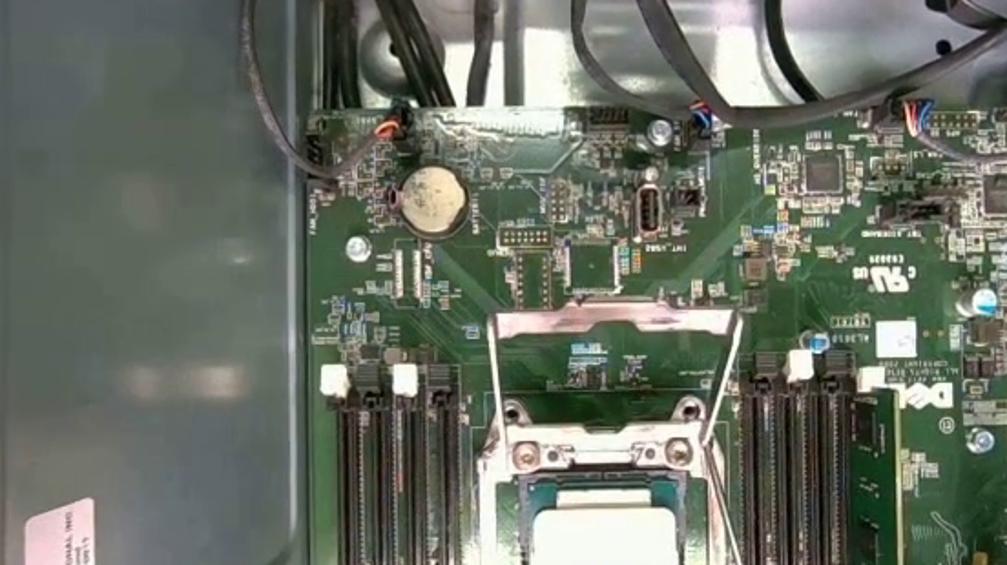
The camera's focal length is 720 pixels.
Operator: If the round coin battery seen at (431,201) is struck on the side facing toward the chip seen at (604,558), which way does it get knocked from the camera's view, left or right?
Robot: Left.
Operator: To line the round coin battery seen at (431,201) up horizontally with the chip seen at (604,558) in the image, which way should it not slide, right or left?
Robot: Left.
